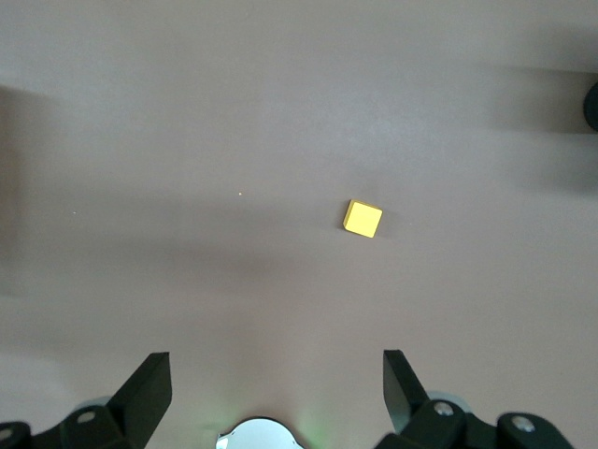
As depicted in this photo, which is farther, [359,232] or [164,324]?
[164,324]

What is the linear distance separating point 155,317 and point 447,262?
56.6 cm

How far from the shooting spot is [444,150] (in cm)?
62.3

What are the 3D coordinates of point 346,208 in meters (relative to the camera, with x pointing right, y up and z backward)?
(0.080, 0.032, -0.650)

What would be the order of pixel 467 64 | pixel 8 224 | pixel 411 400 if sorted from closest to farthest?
pixel 411 400
pixel 467 64
pixel 8 224

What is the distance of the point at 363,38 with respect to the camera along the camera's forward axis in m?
0.595

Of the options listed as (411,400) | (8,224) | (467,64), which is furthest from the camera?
(8,224)

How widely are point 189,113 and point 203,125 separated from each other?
0.032 meters

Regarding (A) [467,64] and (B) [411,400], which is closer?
(B) [411,400]

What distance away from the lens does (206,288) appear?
2.263 ft

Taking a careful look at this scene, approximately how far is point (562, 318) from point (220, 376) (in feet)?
2.181

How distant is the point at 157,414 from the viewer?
0.440 ft

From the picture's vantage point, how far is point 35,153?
2.147 feet

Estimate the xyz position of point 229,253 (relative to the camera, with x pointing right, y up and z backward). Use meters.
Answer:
(-0.134, -0.052, -0.675)

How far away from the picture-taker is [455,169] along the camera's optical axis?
24.76 inches

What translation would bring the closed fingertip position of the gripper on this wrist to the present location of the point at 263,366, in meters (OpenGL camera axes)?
(-0.063, -0.218, -0.552)

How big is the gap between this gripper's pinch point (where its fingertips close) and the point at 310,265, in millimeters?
510

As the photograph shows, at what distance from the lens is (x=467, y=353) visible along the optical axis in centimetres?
69.1

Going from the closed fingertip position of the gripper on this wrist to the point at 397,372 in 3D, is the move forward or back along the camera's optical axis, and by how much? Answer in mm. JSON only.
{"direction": "back", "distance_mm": 35}

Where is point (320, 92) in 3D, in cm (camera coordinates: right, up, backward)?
(3.2, 22.8, -61.4)

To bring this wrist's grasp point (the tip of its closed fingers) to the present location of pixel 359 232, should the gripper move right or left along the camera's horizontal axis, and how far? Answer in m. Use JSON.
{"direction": "right", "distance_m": 0.108}

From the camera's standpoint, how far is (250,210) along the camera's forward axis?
658 mm

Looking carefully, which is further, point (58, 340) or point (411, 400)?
point (58, 340)

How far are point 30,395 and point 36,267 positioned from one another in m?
0.286

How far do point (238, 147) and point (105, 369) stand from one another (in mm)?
529

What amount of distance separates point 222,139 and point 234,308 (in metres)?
0.315

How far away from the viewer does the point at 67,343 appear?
0.726 meters
